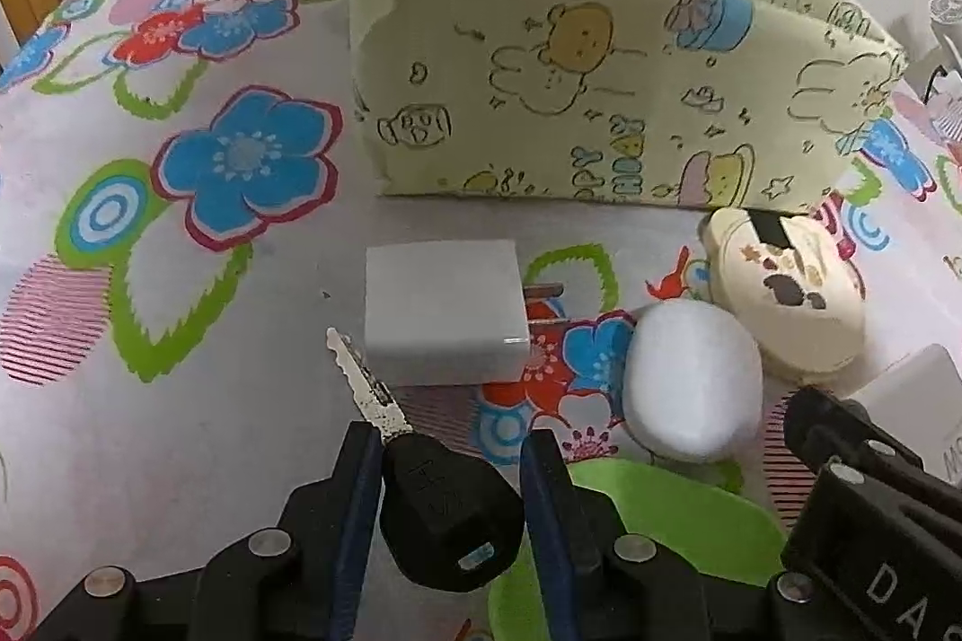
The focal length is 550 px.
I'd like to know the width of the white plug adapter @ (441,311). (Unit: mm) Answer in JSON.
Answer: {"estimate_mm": 45}
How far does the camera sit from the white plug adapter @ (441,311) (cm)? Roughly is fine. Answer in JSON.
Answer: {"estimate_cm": 15}
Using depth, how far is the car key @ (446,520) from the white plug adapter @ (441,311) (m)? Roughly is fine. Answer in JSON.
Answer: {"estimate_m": 0.06}
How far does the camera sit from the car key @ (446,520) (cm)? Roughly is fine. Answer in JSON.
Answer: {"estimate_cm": 10}
